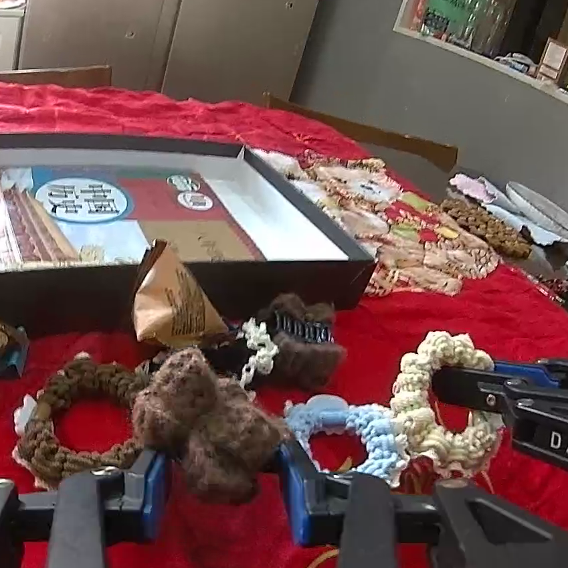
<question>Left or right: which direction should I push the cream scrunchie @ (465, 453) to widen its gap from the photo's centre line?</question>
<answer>right</answer>
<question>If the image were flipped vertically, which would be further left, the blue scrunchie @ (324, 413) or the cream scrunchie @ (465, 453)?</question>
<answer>the blue scrunchie</answer>
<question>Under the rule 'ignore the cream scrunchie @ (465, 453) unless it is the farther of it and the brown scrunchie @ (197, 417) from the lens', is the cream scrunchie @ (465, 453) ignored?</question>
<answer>no</answer>
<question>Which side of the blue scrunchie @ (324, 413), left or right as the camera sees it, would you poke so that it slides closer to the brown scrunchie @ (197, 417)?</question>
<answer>right</answer>
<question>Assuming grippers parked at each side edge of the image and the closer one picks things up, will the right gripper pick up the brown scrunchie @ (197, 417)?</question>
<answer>no</answer>
